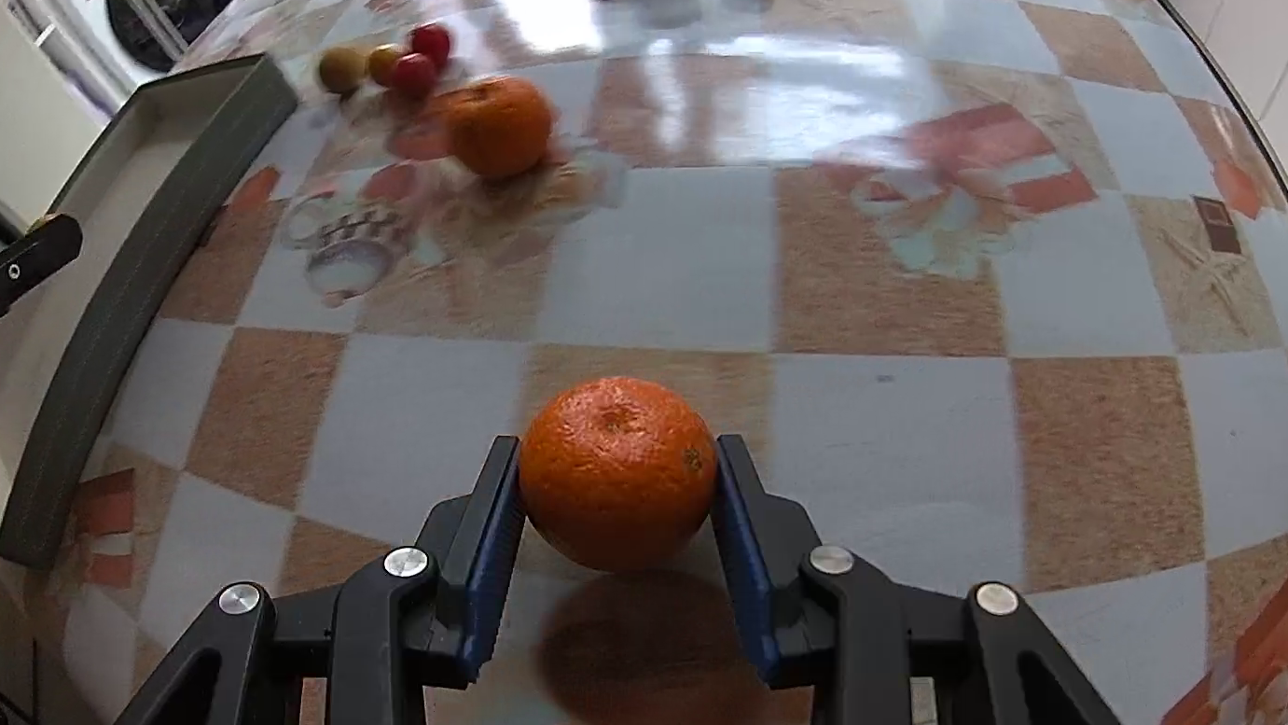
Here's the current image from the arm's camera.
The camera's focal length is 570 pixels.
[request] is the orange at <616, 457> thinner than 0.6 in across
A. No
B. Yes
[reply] A
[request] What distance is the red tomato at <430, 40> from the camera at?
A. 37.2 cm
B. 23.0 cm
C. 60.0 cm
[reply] B
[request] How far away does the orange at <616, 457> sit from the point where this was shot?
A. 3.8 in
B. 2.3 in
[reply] A
